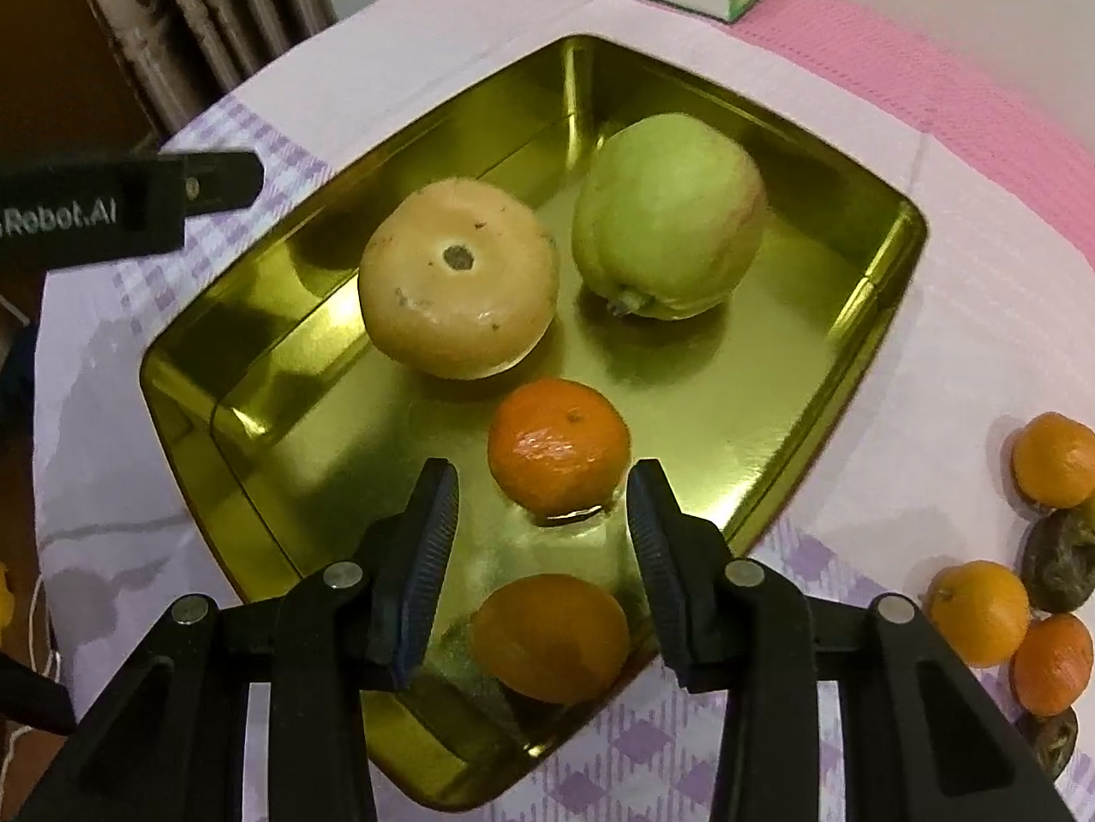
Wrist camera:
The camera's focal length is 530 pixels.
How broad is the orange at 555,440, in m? 0.040m
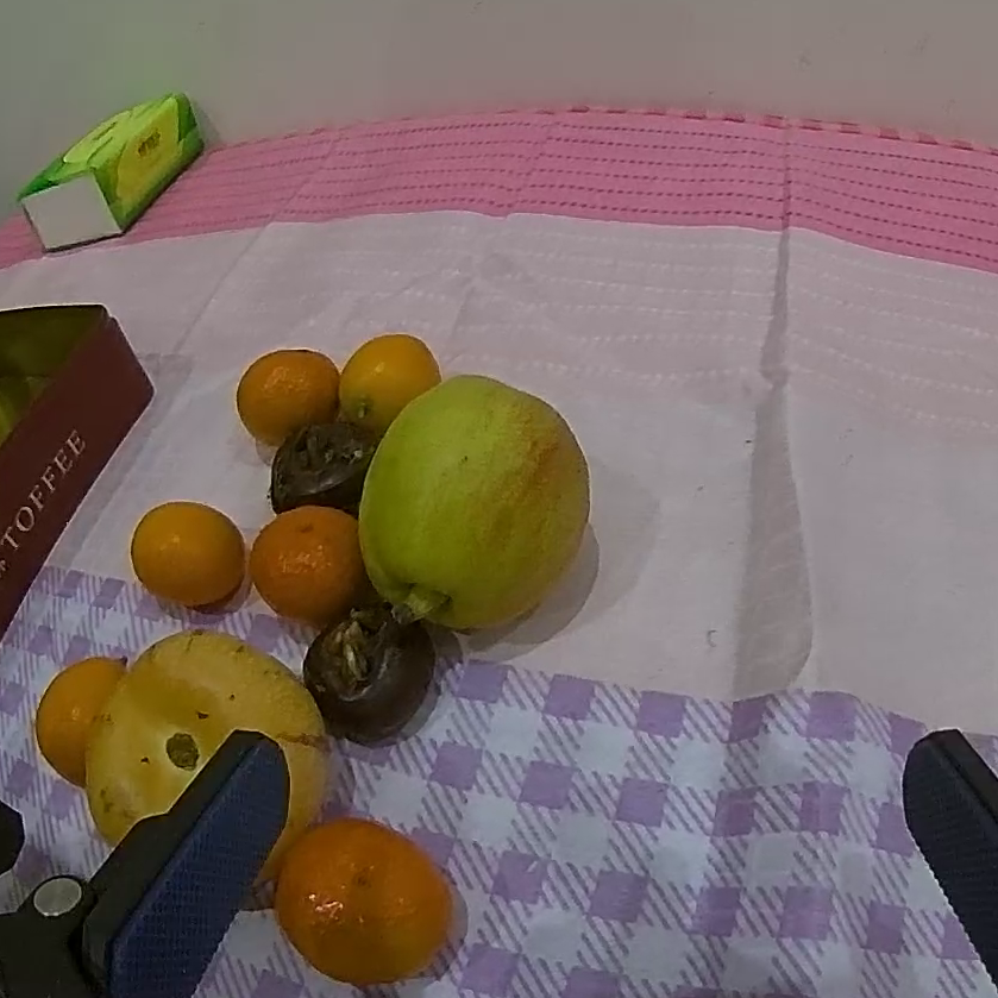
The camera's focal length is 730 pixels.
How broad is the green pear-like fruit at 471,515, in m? 0.059m
